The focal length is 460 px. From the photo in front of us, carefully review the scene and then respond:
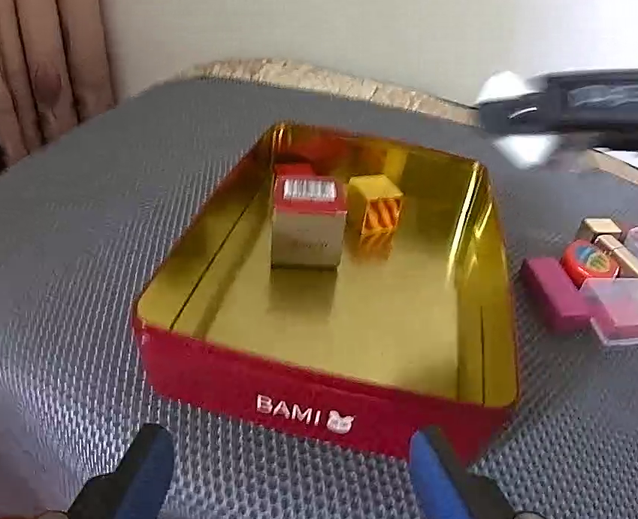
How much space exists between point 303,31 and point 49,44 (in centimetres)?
46.8

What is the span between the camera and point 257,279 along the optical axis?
0.300 meters

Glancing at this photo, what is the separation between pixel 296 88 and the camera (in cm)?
60.4

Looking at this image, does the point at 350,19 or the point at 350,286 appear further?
the point at 350,19

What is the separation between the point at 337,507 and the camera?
19.0 centimetres

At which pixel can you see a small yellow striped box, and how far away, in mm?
(376, 213), 339 mm

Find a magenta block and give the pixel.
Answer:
[554, 292]

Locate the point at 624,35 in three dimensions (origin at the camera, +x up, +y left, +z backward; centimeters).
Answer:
(31.6, -42.0, -47.5)

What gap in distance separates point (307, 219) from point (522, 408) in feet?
0.564

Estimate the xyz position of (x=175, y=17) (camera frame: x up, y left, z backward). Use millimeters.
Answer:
(453, 254, -740)

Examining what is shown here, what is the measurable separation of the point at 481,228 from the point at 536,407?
0.138 metres

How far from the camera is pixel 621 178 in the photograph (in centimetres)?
49.4

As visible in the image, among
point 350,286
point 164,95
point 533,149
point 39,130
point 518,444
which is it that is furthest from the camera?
point 39,130

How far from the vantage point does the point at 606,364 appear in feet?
0.873

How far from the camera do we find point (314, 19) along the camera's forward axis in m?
0.656

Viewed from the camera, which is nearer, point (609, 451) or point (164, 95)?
point (609, 451)

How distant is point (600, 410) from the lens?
237 millimetres

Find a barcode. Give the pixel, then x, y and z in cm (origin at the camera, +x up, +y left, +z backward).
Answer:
(309, 190), at (4.5, 0.6, -29.9)

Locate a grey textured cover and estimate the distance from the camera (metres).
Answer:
(13,315), 0.262 metres

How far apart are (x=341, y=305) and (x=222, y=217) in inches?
3.80

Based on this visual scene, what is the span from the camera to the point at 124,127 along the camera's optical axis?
0.487 metres

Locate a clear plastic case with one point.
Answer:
[630, 315]
